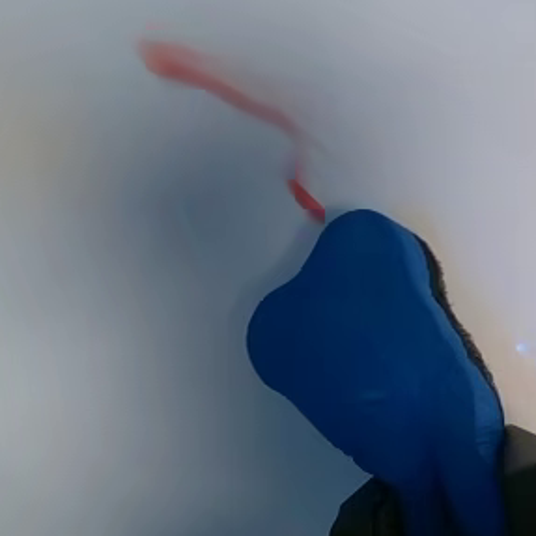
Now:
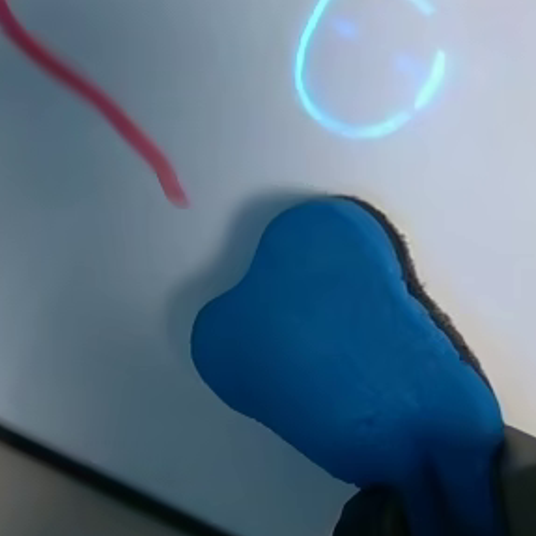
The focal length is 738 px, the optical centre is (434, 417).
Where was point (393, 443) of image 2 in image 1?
moved
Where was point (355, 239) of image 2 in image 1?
moved
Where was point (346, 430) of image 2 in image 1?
moved
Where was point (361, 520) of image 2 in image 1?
on the gripper
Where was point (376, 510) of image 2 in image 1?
on the gripper
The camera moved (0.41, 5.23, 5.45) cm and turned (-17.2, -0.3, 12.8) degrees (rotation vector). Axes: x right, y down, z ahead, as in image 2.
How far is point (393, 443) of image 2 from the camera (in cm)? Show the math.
Same point in image 1: it moved, so can't triangulate
Depth by eye ≈ 12.5 cm
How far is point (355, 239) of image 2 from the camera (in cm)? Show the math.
Same point in image 1: it moved, so can't triangulate
Depth by eye ≈ 12.1 cm
